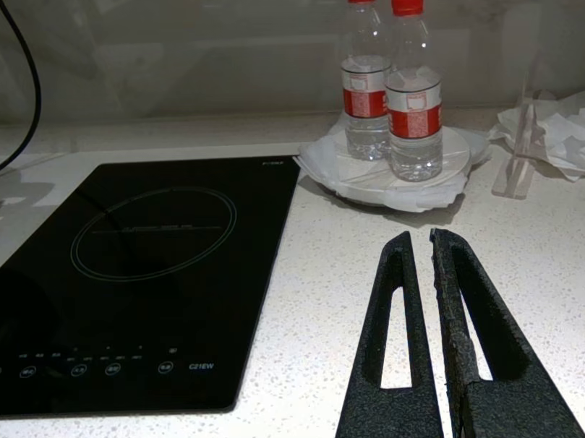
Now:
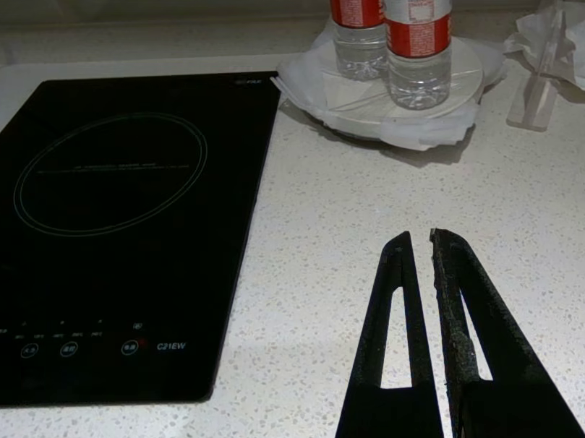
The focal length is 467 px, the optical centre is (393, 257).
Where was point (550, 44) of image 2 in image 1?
[526, 131]
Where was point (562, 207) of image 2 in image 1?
[539, 257]
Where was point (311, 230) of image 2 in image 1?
[324, 277]
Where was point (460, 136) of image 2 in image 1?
[451, 200]
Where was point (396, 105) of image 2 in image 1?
[397, 178]
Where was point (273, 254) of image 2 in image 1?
[291, 295]
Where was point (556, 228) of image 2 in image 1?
[535, 273]
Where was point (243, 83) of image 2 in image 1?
[268, 164]
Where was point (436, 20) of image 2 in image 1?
[428, 109]
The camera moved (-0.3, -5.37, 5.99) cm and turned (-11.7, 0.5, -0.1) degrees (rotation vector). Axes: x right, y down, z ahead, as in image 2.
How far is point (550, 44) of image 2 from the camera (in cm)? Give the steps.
In image 1: (526, 131)
Lens distortion: small
Corrected for the turn = (526, 131) rotated by (11.7, -0.5, 0.1) degrees = (533, 22)
Parallax in y = 22 − 44 = -22 px
Pixels from centre = 22 − 257 = -235 px
Depth = (focal length × move down − pixels from centre × move ahead) ÷ parallax = (467 × (-5.37) − (-235) × 5.99) ÷ (-22) = (-2507.79 − (-1407.65)) ÷ (-22) = -1100.14 ÷ (-22) = 50.0 cm
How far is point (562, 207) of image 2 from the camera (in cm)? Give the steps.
In image 1: (539, 257)
Lens distortion: small
Corrected for the turn = (539, 257) rotated by (11.7, -0.5, 0.1) degrees = (538, 161)
Parallax in y = 161 − 207 = -46 px
Pixels from centre = 161 − 257 = -96 px
Depth = (focal length × move down − pixels from centre × move ahead) ÷ parallax = (467 × (-5.37) − (-96) × 5.99) ÷ (-46) = (-2507.79 − (-575.04)) ÷ (-46) = -1932.75 ÷ (-46) = 42.0 cm
